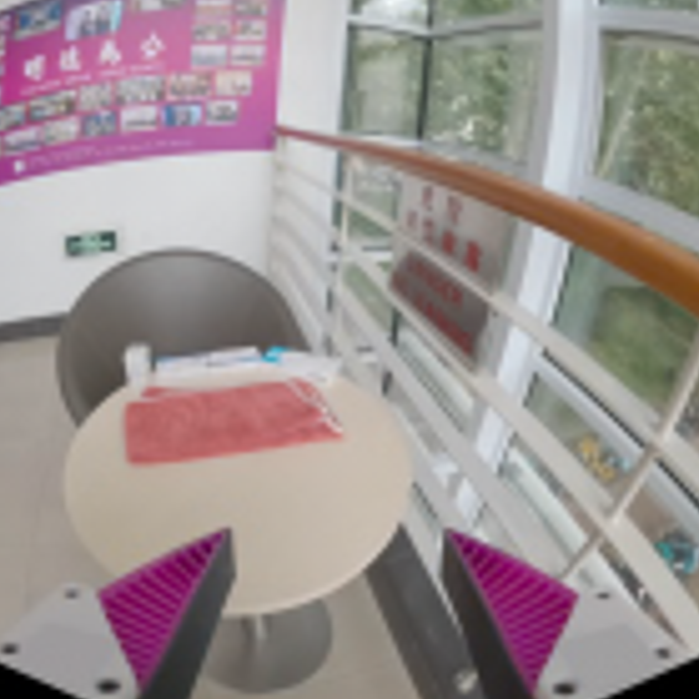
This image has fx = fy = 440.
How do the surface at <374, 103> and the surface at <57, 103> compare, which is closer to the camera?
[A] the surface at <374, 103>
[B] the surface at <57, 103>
B
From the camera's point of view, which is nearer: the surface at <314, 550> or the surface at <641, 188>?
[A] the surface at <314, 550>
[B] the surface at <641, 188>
A
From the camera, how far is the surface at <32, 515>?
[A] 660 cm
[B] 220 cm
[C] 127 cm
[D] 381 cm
C
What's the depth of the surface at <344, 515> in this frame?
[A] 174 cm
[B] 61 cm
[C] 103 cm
B
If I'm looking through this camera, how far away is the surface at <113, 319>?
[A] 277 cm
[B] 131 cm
B
